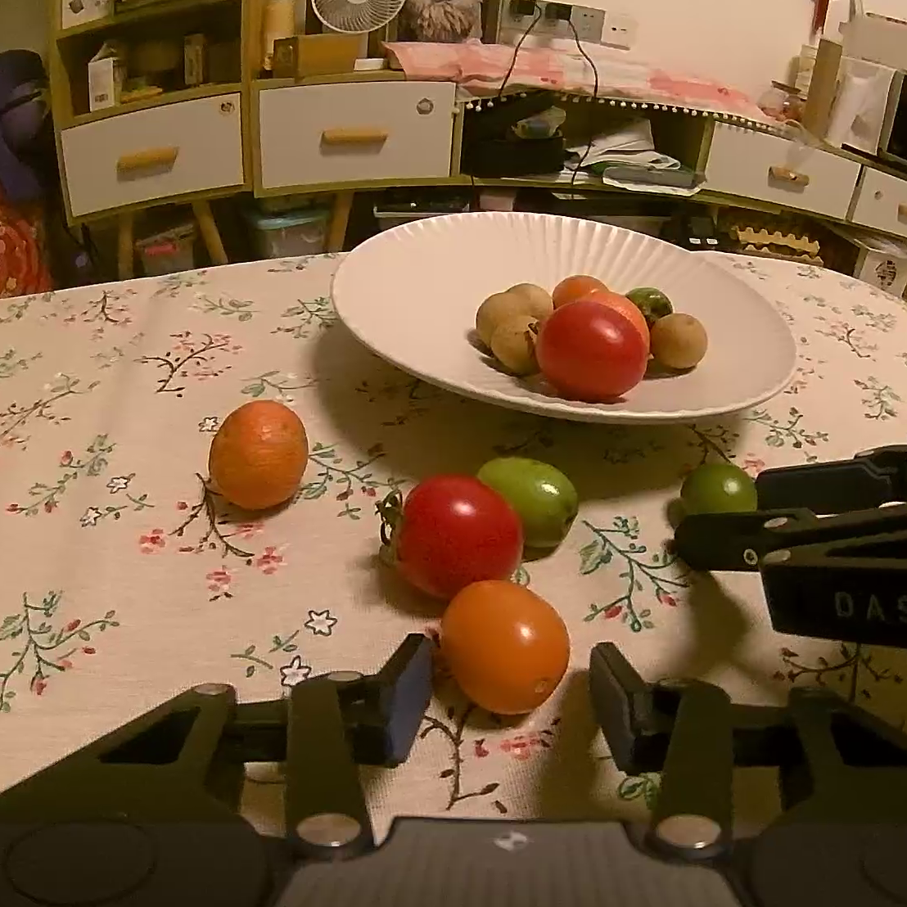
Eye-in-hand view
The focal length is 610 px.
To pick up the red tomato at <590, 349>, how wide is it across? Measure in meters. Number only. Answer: 0.039
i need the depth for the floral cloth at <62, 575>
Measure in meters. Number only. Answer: 0.167
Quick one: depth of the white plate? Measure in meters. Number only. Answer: 0.277
